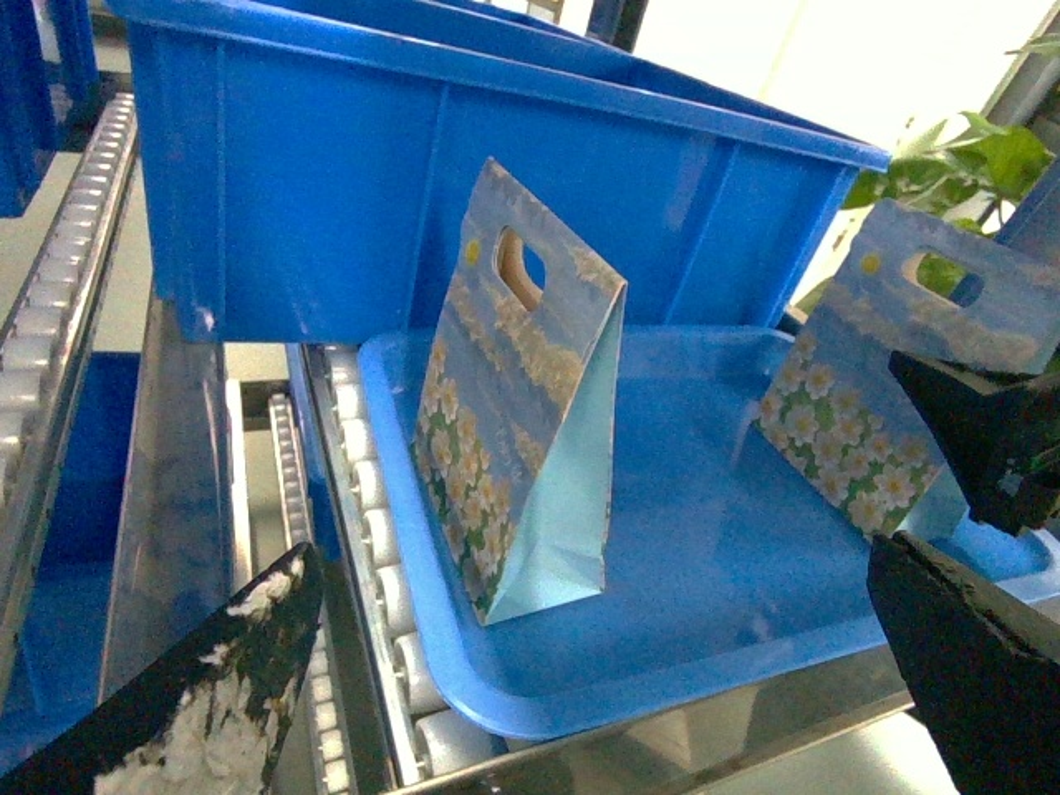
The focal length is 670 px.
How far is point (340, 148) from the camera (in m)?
0.330
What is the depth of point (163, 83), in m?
0.283
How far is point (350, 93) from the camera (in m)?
0.316
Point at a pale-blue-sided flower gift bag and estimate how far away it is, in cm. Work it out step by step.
Location: (524, 399)
Endpoints: (500, 619), (531, 195)
Span in the image = sqrt((531 - 500)^2 + (619 - 195)^2) = 425 px
Actual span: about 16.7 cm
Distance = focal length * actual span / span in the image = 670 * 16.7 / 425 = 26.3 cm
